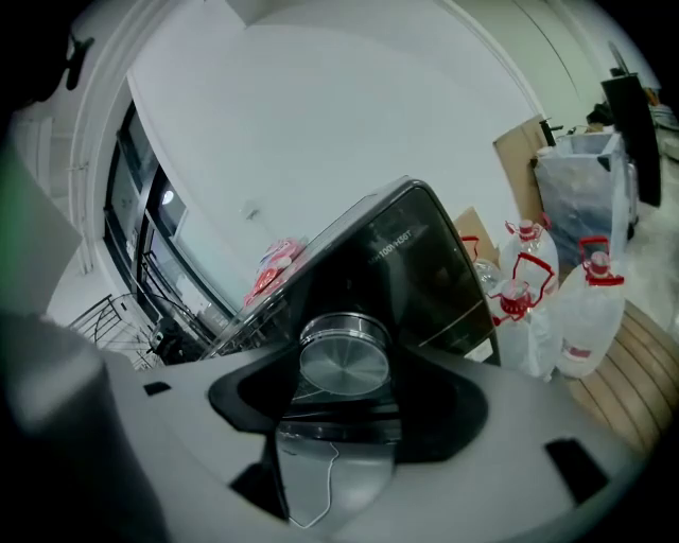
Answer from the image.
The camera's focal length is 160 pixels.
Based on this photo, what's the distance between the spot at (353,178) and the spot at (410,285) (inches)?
Around 30.2in.
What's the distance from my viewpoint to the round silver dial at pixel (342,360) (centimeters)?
Around 8.6cm.
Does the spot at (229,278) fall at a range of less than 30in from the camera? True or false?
False.
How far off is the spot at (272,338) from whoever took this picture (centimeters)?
Around 11.6cm.
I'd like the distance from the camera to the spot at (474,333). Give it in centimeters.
Around 9.3cm.
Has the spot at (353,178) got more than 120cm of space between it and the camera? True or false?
False.
